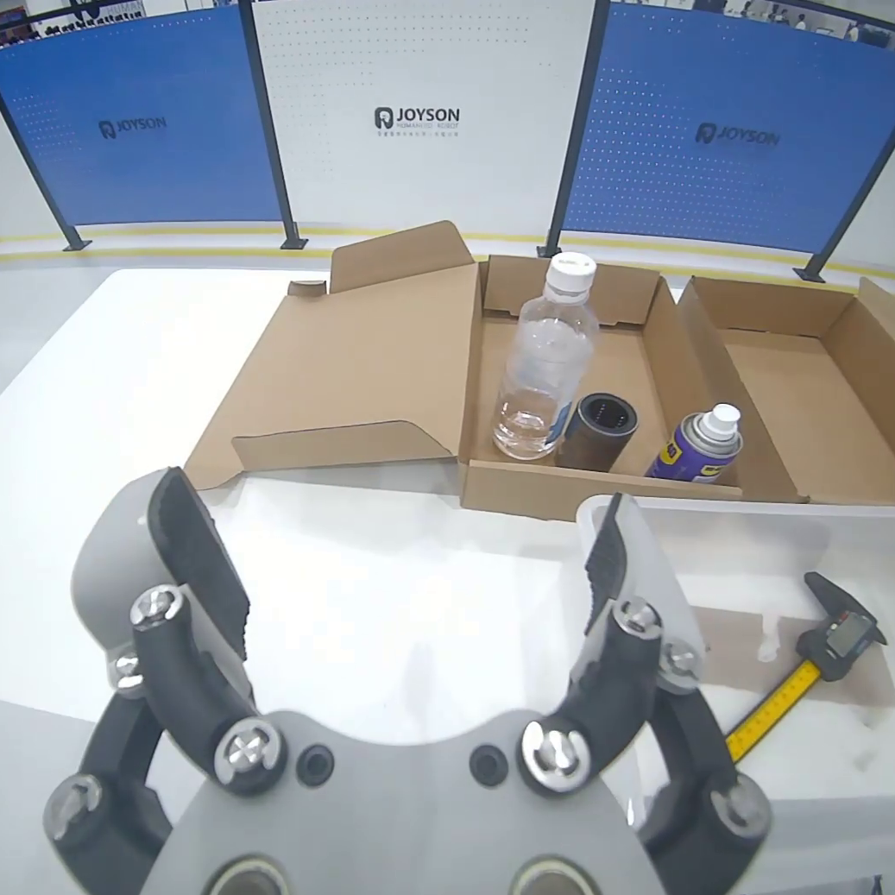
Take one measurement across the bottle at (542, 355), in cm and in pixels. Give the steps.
Real span: about 5.9 cm
Edges: (511, 347), (587, 367)
Apparent span = sqrt((587 - 511)^2 + (367 - 347)^2) = 79 px
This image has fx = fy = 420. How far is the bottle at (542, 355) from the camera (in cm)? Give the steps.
Distance from the camera = focal length * real span / apparent span = 420 * 5.9 / 79 = 31.4 cm
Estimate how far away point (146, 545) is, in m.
0.089
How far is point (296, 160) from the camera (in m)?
2.109
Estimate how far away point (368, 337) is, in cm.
46.3
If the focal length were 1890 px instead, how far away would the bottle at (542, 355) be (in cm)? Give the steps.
Distance from the camera = focal length * real span / apparent span = 1890 * 5.9 / 79 = 141.2 cm
